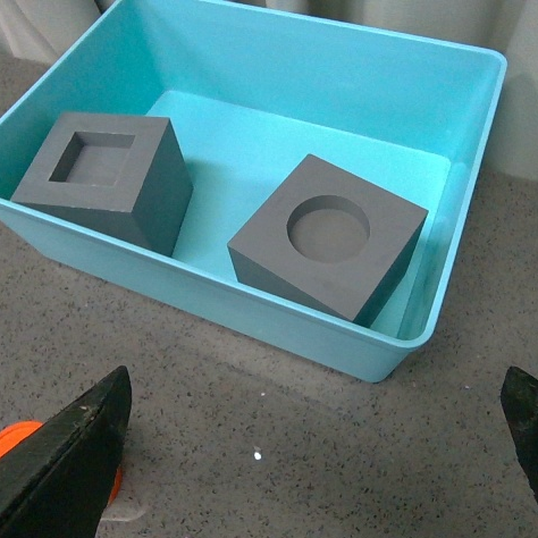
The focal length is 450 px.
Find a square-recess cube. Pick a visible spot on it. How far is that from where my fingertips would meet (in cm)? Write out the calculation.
Where the fingertips would meet: at (306, 379), depth ≈ 10.0 cm
Square-recess cube: at (109, 175), depth ≈ 32.9 cm
Ahead = object depth - fingertip depth = 32.9 - 10.0 = 22.9 cm
Right of the fingertips ≈ -12.5 cm
Down from the fingertips ≈ -9.7 cm
Total distance = √(ahead² + right² + down²) = √(22.9² + (-12.5)² + (-9.7)²) = 27.8 cm
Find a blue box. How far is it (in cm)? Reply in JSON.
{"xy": [261, 87], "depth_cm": 42.6}
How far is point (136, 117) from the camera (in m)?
0.343
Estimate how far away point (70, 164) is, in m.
0.336
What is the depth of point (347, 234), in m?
0.287
